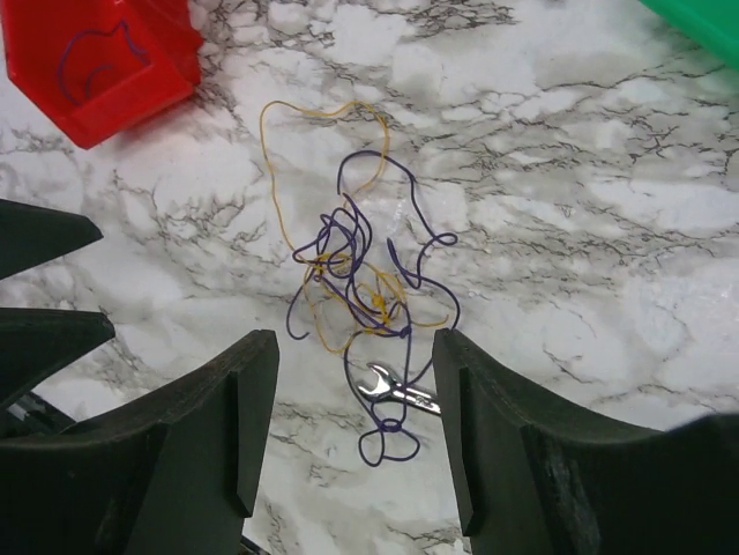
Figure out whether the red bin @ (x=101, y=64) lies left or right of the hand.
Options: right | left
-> left
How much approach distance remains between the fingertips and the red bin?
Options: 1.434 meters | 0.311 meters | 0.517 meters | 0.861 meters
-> 0.311 meters
